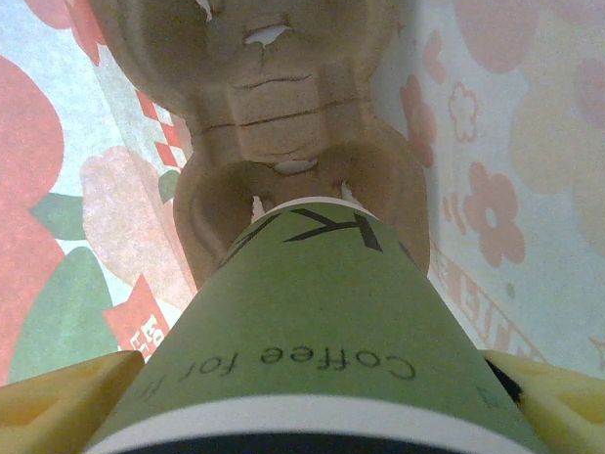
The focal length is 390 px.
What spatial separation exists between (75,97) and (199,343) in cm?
9.4

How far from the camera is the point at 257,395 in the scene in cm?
5.2

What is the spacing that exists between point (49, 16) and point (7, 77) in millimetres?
30

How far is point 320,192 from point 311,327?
138mm

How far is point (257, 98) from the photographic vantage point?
15.1cm

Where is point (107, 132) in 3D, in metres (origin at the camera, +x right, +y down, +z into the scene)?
(-0.066, -0.032, 0.128)

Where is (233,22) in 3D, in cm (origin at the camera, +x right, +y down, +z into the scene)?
(-3.1, -9.1, 17.0)

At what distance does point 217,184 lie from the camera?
172mm

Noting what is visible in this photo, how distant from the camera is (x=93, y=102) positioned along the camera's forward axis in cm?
12.5

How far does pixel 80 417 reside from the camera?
0.221 ft

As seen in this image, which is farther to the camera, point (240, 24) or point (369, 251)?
point (240, 24)

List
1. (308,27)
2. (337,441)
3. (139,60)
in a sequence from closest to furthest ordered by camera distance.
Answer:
1. (337,441)
2. (139,60)
3. (308,27)

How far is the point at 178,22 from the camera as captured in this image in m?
0.154

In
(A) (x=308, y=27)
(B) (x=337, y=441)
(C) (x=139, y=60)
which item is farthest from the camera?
(A) (x=308, y=27)

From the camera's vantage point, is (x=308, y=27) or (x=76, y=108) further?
(x=308, y=27)

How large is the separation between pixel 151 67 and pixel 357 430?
147mm

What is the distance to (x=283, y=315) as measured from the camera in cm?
6.8

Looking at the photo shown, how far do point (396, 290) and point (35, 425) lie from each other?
67mm

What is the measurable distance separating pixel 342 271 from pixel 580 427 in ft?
0.151

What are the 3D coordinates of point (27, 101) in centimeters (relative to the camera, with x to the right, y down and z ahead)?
(-7.3, -3.3, 10.0)

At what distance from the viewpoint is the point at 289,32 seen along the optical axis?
6.68 inches

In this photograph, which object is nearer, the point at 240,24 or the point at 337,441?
the point at 337,441

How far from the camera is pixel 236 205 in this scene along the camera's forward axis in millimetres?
189
